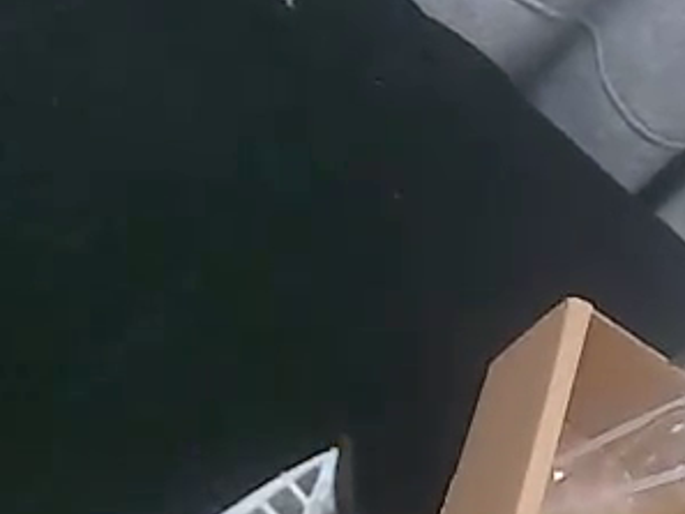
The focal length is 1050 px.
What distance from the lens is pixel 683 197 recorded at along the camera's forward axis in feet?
2.11

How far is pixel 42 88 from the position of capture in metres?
0.35

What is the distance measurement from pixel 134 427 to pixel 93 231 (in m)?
0.07

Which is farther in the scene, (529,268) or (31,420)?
(529,268)

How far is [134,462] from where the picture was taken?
0.969ft

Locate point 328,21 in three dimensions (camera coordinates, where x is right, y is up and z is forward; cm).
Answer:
(-0.5, 9.7, 44.0)

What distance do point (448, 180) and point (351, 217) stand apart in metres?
0.06

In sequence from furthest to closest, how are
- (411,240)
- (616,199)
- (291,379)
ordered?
(616,199) > (411,240) > (291,379)

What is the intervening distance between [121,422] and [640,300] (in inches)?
9.39

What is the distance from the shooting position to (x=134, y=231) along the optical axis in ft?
1.11

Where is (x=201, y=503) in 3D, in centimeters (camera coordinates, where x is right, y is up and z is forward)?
(-3.9, -6.9, 29.7)

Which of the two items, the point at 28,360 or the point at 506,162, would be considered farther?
the point at 506,162

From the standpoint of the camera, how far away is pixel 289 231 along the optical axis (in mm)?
369

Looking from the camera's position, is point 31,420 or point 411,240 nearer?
point 31,420

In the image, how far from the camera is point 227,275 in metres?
0.35

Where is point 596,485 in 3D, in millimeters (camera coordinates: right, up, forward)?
(81, -73, 326)

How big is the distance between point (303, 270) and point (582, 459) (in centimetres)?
11.5

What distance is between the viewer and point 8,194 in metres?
0.33

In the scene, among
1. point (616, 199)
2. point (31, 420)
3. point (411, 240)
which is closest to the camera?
point (31, 420)

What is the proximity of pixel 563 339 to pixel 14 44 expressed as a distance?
0.660ft

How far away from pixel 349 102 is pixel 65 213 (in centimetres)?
13.3

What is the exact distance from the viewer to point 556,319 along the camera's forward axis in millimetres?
336

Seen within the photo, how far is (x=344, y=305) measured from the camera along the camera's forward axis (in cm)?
36.2
